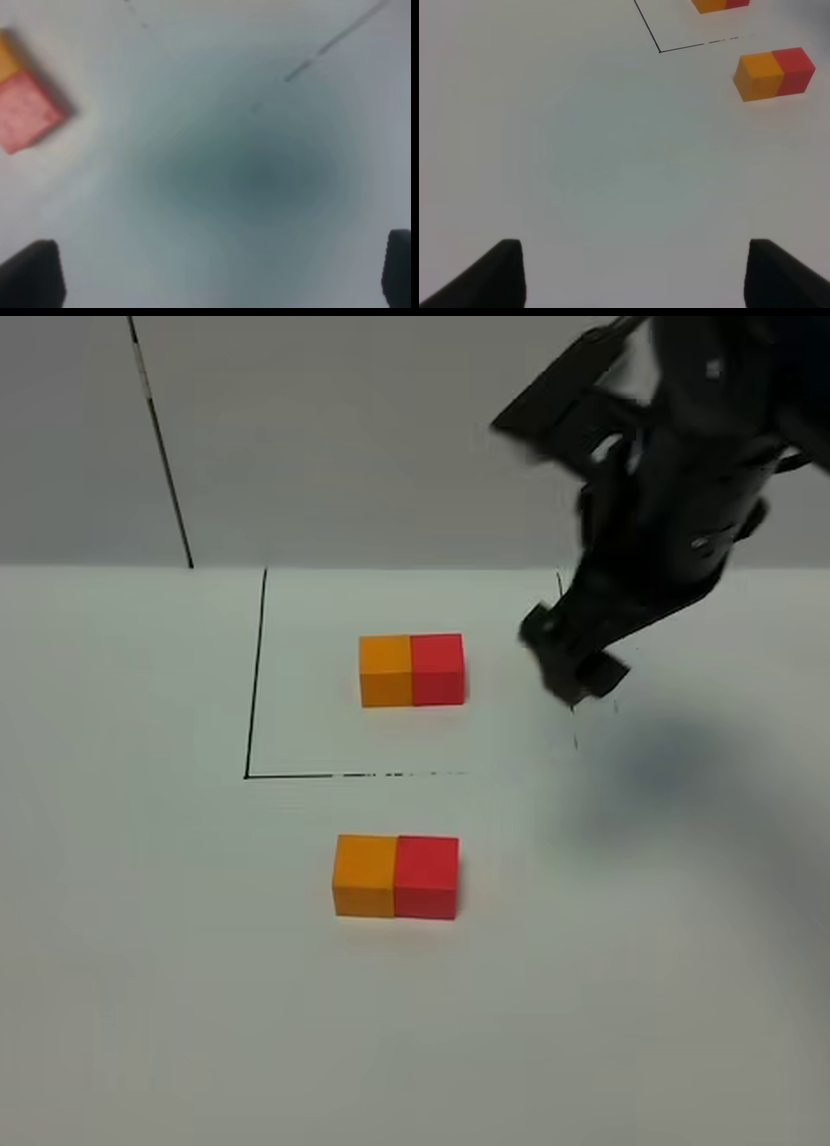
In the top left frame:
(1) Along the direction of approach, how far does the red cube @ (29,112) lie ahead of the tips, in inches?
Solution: 5.8 in
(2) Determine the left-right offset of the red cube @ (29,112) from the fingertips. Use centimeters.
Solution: 11.8 cm left
